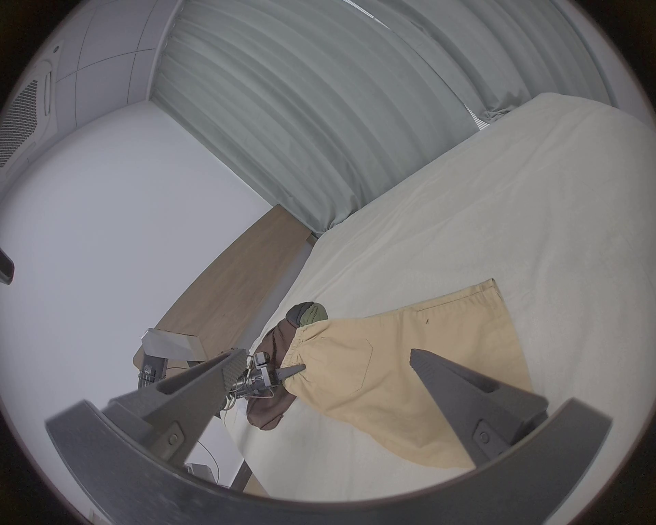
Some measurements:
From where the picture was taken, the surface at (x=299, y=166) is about 1.206 m away.
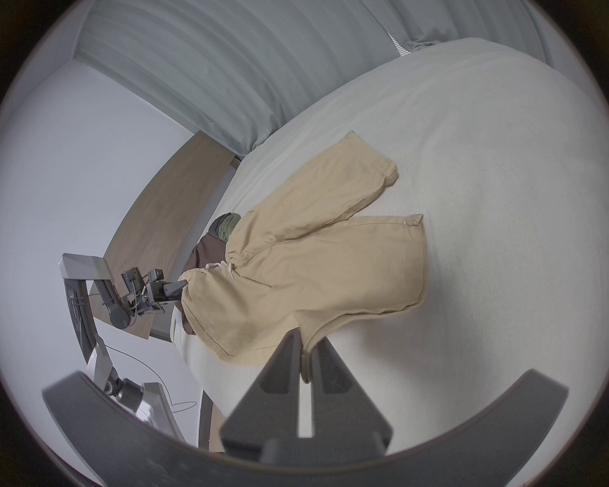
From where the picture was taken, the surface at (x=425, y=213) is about 0.167 m away.
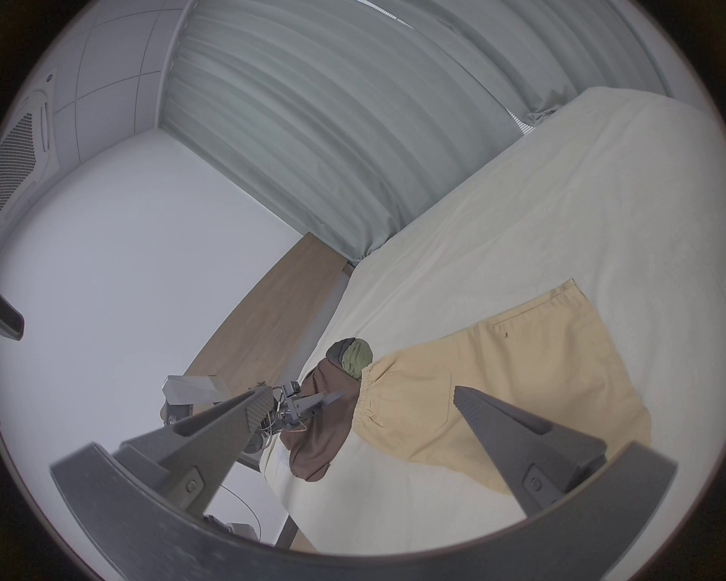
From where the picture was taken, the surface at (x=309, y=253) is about 1.408 m away.
